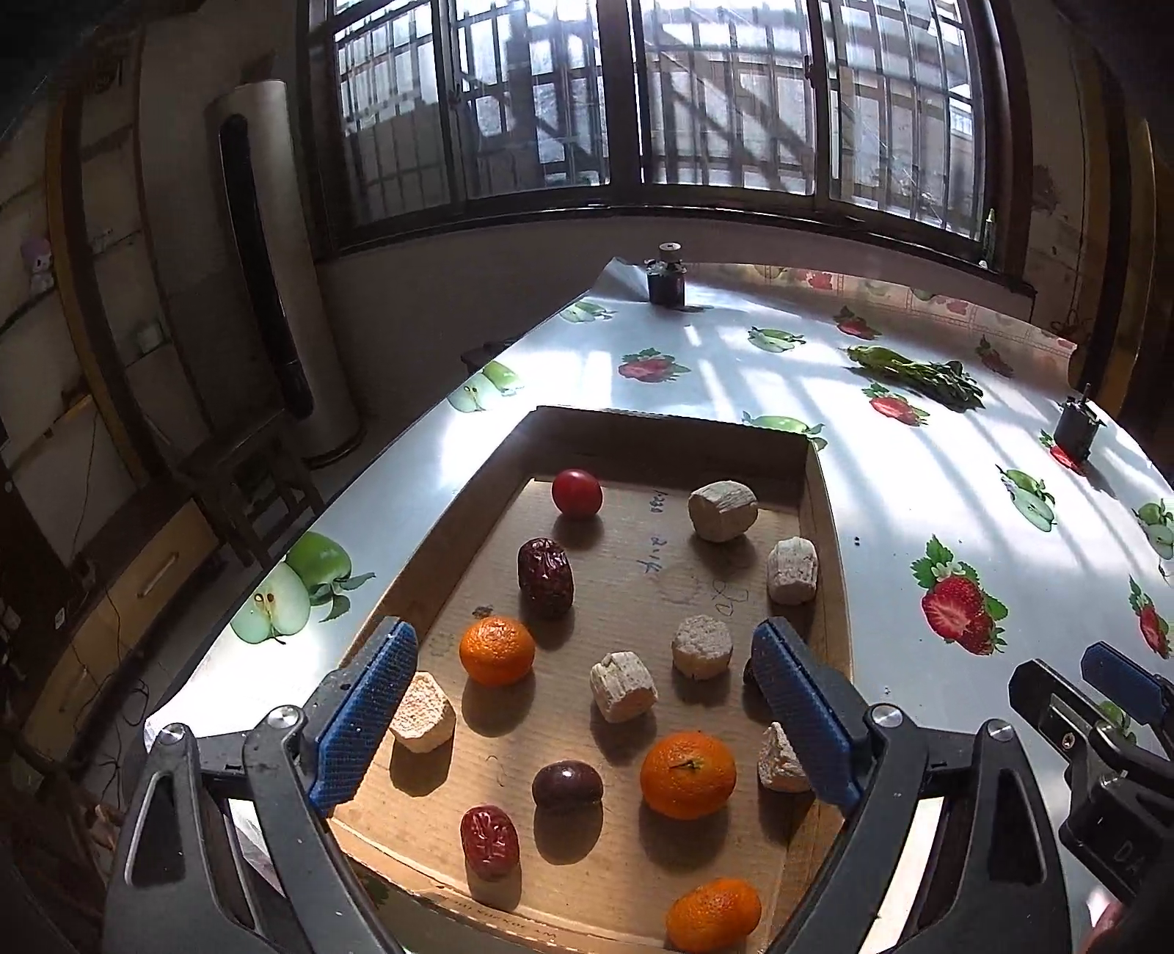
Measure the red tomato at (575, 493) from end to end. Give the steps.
Real size ≈ 3.0 cm
Edge pixels: (552, 493), (602, 493)
Apparent size = 602 - 552 = 50 px
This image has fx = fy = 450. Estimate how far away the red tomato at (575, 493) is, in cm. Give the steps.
Depth = focal length × real size / apparent size = 450 × 3.0 / 50 = 27.0 cm
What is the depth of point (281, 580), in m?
0.23
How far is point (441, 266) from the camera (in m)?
1.42
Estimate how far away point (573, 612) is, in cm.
22.9
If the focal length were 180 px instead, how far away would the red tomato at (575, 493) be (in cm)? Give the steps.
Depth = focal length × real size / apparent size = 180 × 3.0 / 50 = 10.8 cm
